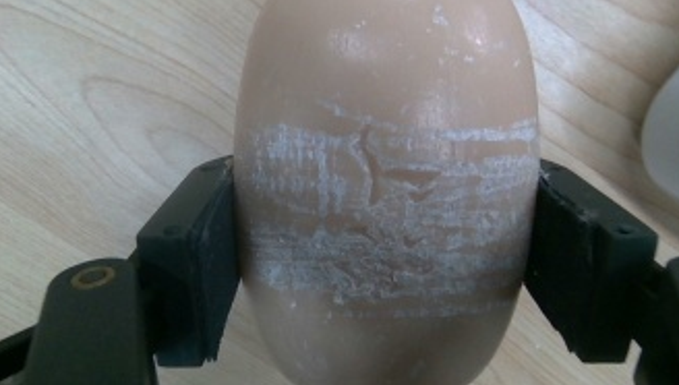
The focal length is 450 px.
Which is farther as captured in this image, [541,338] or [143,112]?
[541,338]

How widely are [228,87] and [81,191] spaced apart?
0.182 feet

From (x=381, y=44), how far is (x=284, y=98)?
0.02 m

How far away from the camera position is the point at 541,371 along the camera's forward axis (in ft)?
0.53

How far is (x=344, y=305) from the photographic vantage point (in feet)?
0.26

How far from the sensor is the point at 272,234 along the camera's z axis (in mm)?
79

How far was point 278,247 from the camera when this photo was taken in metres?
0.08

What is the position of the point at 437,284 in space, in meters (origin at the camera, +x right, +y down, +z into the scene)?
(0.017, 0.016, 0.076)

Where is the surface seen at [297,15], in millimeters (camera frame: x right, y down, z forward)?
(-6, -27, 68)

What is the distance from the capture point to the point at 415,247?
74 millimetres

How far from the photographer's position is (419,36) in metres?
0.07

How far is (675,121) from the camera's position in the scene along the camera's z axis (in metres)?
0.11

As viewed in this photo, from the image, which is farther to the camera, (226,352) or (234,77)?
(226,352)

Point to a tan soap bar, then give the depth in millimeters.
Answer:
(384, 164), 69 millimeters

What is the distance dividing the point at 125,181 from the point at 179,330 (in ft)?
0.26

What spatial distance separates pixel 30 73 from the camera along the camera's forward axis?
12.3cm
